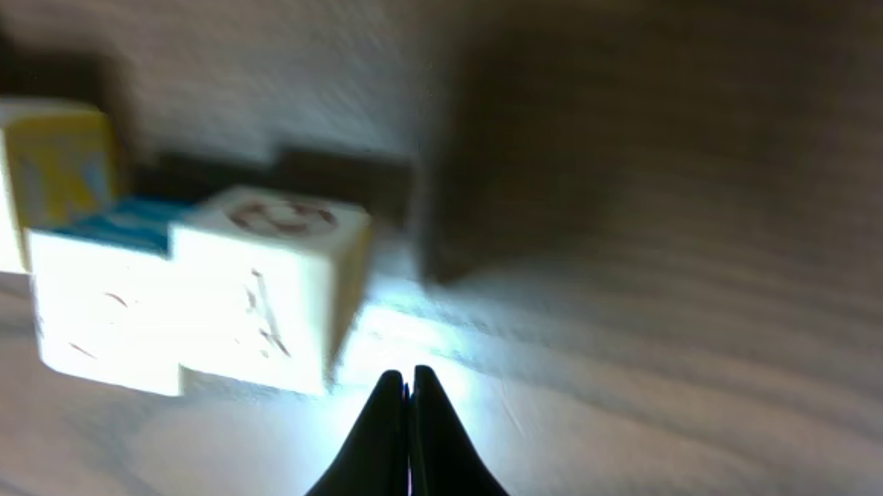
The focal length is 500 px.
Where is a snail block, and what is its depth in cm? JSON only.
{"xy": [270, 247], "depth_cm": 8.5}
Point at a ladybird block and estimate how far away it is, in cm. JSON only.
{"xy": [107, 286], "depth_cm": 9.3}
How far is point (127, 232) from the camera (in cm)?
9.8
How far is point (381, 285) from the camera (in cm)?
11.8
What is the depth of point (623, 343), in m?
0.113
